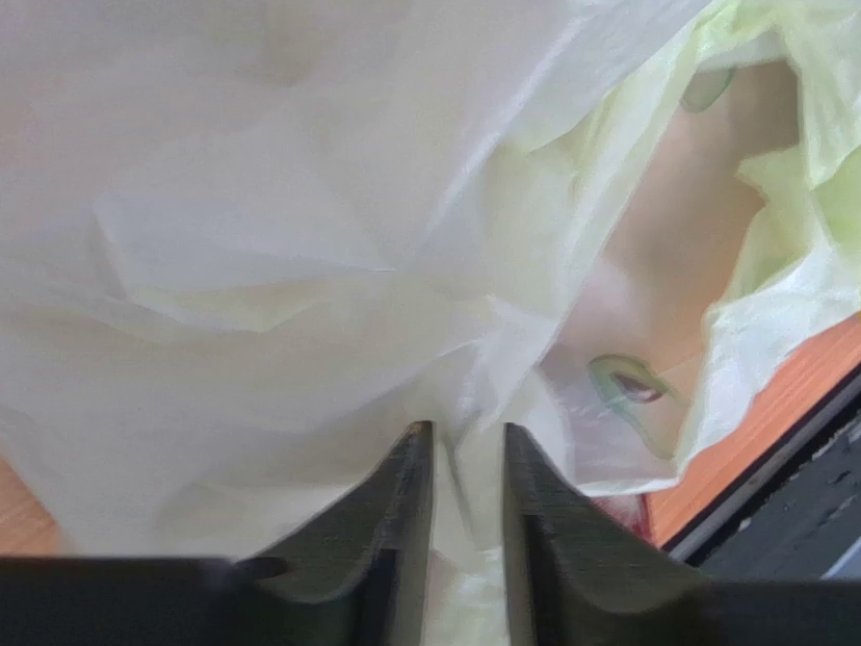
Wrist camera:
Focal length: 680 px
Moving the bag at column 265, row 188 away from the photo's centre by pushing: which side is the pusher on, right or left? right
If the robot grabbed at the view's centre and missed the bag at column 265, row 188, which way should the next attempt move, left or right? left
